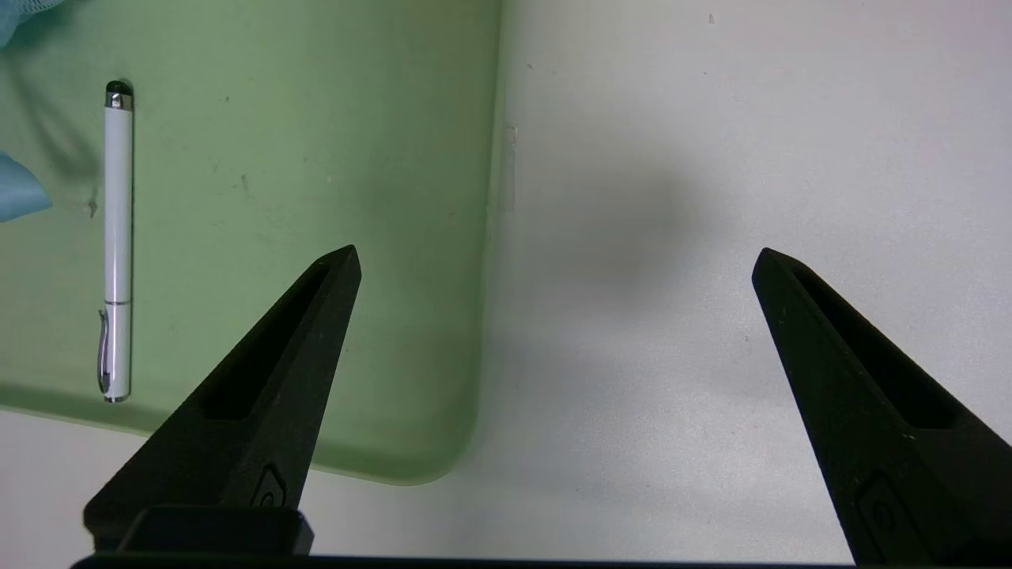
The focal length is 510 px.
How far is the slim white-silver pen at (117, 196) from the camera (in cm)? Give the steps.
True size ≈ 14.1 cm
Edges: (114, 403), (120, 81)
Size in pixels = √((120 − 114)² + (403 − 81)²) = 322 px
Distance = focal length × true size ÷ size in pixels = 510 × 14.1 ÷ 322 = 22.3 cm
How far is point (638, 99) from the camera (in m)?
0.18
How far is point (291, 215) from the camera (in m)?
0.21
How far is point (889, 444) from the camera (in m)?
0.07
